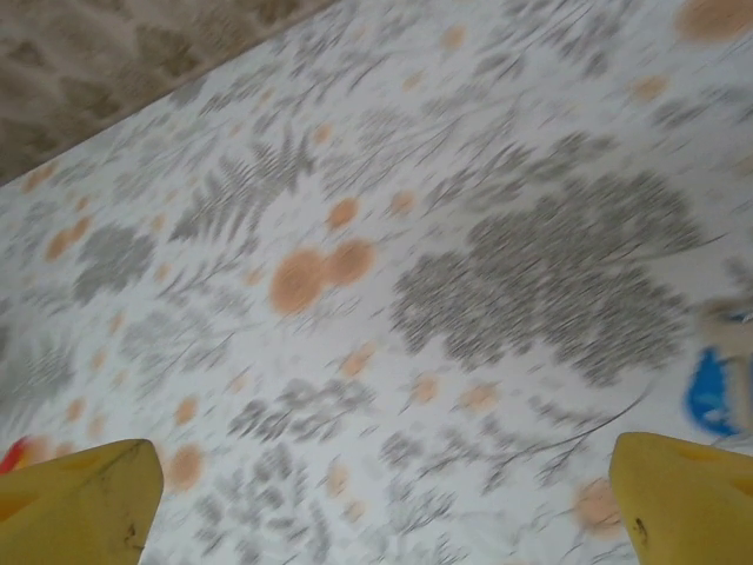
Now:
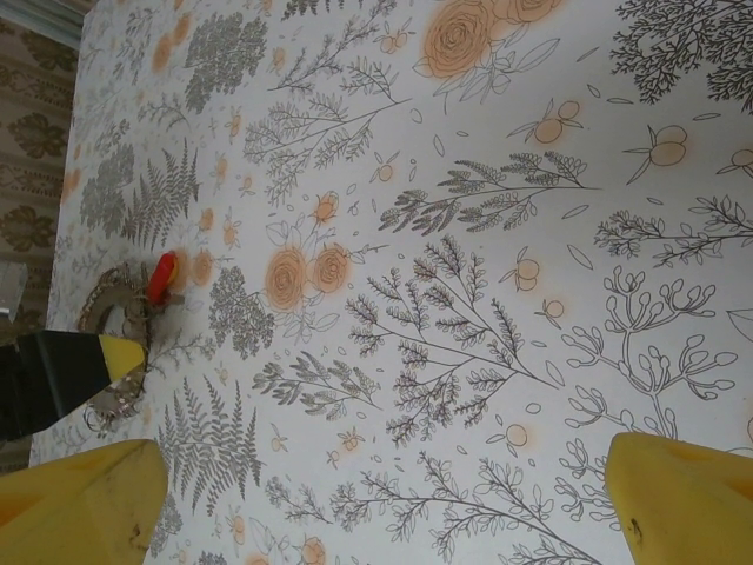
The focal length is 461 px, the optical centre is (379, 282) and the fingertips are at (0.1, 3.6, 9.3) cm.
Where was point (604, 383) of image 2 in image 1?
out of view
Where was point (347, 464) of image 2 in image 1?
out of view
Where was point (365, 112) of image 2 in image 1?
[226, 330]
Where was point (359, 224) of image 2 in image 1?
[212, 427]
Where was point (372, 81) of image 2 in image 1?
[233, 305]
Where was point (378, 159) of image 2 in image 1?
[233, 371]
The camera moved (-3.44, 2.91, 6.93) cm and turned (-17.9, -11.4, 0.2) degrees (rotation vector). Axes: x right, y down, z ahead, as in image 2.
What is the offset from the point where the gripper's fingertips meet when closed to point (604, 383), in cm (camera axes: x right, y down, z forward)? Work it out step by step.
In image 1: out of view, so can't triangulate
Depth ≈ 17.2 cm
Right of the camera = (x − centre x) × depth ÷ focal length = (604 − 379) × 17.2 ÷ 461 = 8.4 cm
Down from the camera = (y − centre y) × depth ÷ focal length = (383 − 282) × 17.2 ÷ 461 = 3.8 cm
From the fingertips = (right, down, depth) − fingertips = (8.4, 3.8, 17.2) − (0.1, 3.6, 9.3) = (8.3, 0.2, 7.9) cm
Between the fingers? no
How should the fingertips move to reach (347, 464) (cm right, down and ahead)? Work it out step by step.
In image 1: out of view, so can't triangulate
Depth ≈ 24.8 cm
Right of the camera = (x − centre x) × depth ÷ focal length = (347 − 379) × 24.8 ÷ 461 = -1.7 cm
Down from the camera = (y − centre y) × depth ÷ focal length = (464 − 282) × 24.8 ÷ 461 = 9.8 cm
From the fingertips = (right, down, depth) − fingertips = (-1.7, 9.8, 24.8) − (0.1, 3.6, 9.3) = (-1.8, 6.2, 15.5) cm
Between the fingers? no
